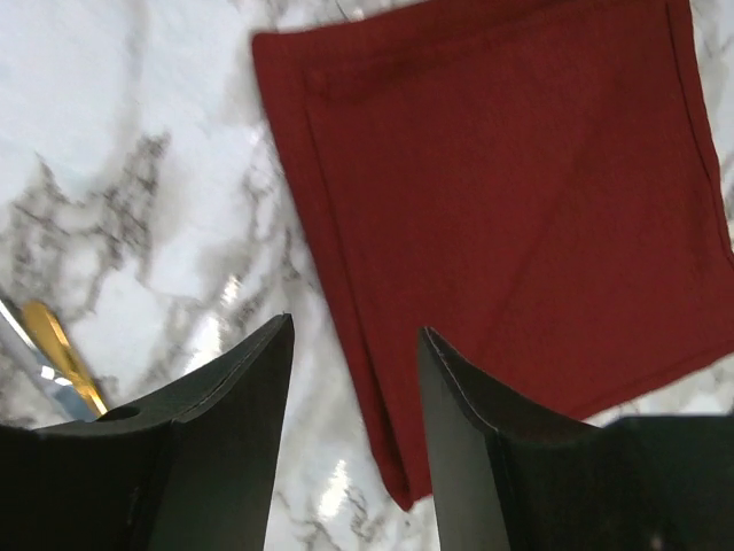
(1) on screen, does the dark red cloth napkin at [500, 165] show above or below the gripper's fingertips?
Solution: above
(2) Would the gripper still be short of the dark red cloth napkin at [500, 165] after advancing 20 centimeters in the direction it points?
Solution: no
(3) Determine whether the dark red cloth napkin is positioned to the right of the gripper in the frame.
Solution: yes
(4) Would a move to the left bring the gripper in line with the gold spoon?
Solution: yes
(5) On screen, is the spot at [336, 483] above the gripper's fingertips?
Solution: no
